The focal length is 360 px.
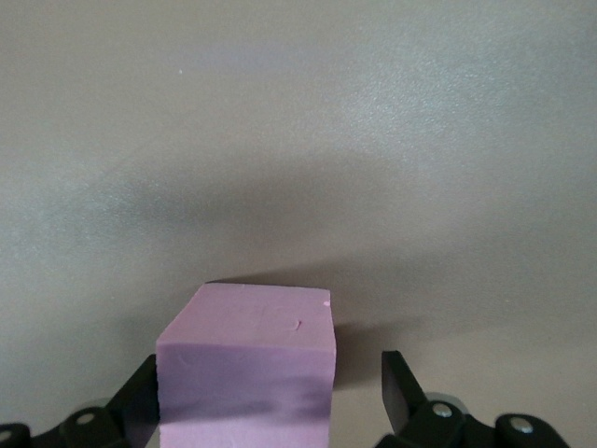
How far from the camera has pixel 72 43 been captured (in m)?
0.16

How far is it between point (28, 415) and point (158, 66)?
0.670 ft

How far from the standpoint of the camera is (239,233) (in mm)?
175

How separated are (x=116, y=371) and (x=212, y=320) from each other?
0.10 meters

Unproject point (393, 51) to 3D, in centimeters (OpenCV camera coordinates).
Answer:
(4.0, -7.5, 15.5)

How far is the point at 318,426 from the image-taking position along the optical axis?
0.413ft

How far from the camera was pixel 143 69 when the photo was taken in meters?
0.16

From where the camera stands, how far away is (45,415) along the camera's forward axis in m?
0.20

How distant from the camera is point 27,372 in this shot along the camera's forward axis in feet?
0.65

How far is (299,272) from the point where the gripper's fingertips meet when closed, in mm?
41

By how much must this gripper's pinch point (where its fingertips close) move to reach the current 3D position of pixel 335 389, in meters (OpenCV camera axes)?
(0.029, 0.027, 0.026)

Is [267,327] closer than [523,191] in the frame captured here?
Yes

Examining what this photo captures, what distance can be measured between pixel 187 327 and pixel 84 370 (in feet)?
0.35

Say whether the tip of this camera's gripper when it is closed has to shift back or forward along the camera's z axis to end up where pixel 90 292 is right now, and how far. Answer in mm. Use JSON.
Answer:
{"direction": "forward", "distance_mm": 21}

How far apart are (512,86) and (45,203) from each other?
0.23 m

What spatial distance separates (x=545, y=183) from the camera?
0.16 m

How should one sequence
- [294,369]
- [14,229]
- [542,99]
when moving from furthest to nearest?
[14,229]
[542,99]
[294,369]

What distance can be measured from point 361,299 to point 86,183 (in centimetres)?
14.5

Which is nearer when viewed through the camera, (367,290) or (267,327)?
(267,327)

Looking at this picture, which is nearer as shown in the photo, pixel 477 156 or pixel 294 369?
pixel 294 369

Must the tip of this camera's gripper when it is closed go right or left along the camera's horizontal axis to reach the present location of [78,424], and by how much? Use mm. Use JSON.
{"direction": "left", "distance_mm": 51}

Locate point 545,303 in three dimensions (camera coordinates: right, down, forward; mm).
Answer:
(119, 38, 175)

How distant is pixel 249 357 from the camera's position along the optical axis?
0.12m

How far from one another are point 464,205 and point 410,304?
0.177 ft

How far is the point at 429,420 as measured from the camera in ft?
0.33

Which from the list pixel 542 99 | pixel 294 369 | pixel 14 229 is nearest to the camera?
pixel 294 369

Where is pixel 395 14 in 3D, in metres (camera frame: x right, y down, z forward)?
(0.040, -0.089, 0.151)
